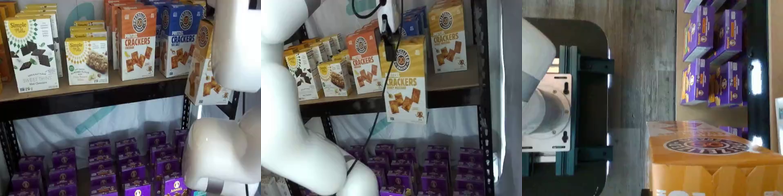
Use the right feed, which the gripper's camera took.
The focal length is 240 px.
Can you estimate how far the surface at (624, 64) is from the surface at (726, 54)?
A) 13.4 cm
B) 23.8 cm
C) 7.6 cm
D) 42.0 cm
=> D
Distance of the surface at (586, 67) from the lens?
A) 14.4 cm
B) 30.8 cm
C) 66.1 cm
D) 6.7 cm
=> C
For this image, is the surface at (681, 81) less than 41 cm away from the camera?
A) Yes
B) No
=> B
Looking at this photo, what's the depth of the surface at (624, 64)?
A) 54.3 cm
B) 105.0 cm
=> B
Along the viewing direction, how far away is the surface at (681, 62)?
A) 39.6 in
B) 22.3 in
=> A
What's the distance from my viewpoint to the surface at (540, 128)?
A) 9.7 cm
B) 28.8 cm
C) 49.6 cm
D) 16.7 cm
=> C
